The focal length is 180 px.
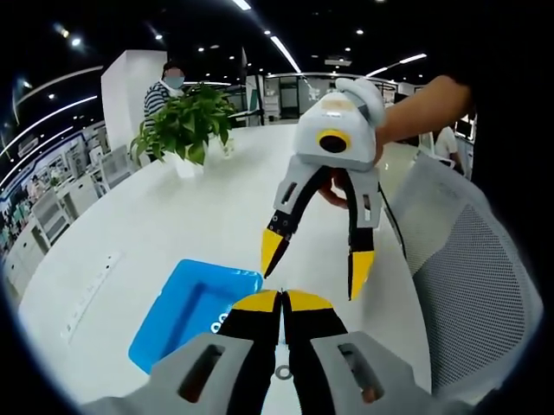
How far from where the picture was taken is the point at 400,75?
12.074 ft

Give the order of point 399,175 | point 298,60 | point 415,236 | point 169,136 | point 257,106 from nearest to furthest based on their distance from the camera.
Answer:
1. point 415,236
2. point 169,136
3. point 257,106
4. point 399,175
5. point 298,60

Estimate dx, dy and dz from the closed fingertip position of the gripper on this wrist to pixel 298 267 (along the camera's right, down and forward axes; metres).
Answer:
(0.023, 0.033, 0.157)

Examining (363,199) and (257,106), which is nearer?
(363,199)

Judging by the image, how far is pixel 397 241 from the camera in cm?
29.5

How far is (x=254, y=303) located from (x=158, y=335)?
0.600 feet

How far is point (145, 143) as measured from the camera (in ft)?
1.444

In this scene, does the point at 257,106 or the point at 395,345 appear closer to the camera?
the point at 395,345

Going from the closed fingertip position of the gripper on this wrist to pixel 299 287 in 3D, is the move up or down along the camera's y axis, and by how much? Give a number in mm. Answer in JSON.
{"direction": "down", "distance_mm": 53}

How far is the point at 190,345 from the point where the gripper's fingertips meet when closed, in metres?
0.079

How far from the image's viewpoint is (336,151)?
0.475 feet

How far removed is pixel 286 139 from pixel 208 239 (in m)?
0.842

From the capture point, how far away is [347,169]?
174 mm

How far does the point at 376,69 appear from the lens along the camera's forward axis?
12.670 ft

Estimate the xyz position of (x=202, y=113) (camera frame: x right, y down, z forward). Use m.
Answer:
(-0.243, -0.293, 0.474)

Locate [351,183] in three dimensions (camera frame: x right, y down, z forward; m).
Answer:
(0.070, -0.025, 0.172)

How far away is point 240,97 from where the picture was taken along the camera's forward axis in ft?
16.444

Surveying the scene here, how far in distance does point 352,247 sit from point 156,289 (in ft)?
0.985

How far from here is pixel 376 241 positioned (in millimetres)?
302

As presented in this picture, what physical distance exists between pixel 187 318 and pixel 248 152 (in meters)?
0.757

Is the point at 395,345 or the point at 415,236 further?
the point at 415,236

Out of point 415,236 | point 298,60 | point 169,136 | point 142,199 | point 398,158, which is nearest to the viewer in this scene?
point 415,236

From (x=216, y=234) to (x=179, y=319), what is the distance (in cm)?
18.9

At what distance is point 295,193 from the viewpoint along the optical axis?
0.187 meters

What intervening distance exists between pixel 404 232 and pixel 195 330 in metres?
0.422

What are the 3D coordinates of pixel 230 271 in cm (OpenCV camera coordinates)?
(-6.2, 7.8, 21.1)

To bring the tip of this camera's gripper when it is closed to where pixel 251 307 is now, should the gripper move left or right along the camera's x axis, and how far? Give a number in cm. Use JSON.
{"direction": "left", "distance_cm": 1.9}
